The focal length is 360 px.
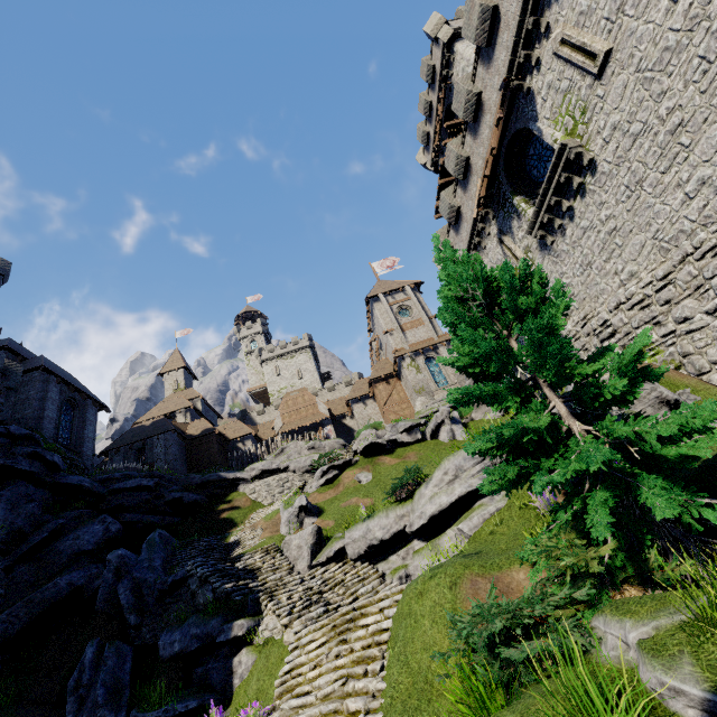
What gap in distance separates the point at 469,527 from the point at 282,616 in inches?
257

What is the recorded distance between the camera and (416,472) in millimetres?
13594

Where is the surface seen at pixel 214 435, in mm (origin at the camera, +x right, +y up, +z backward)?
(-15259, -8134, -38000)

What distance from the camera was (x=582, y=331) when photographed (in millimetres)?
15531

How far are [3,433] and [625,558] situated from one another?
93.4 ft

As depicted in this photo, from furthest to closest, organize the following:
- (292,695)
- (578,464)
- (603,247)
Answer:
1. (603,247)
2. (292,695)
3. (578,464)

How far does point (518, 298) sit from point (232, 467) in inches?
1235

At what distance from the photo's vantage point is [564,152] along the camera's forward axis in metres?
13.6

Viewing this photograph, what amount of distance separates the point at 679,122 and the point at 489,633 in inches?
541

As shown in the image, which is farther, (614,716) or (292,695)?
(292,695)

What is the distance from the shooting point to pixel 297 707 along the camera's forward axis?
777 cm

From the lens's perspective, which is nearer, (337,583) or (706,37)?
(706,37)

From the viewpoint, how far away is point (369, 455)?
24.6m

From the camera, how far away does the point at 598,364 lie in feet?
22.4

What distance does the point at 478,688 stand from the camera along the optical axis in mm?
4156

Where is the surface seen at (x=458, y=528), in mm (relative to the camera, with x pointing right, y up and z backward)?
(3066, -5189, -10961)

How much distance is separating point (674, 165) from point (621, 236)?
8.85 feet

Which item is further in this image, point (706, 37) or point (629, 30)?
point (629, 30)

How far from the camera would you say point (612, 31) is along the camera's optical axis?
1107cm

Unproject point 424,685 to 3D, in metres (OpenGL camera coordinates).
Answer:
(1.07, -5.31, -5.83)

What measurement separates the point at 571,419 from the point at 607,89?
39.4 feet

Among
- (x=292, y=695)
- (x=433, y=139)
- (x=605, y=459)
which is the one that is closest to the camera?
(x=605, y=459)

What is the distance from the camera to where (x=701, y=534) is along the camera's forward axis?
233 inches
